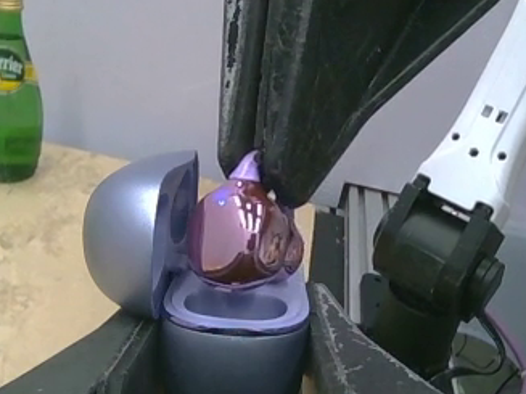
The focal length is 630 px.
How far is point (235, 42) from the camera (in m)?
0.113
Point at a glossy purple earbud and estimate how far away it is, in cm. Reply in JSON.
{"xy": [243, 237], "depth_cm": 10.3}
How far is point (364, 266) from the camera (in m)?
0.634
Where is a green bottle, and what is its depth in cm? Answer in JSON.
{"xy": [4, 95], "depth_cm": 59.1}
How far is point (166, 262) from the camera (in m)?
0.114
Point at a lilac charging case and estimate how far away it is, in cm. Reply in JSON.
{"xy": [234, 344], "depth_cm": 10.6}
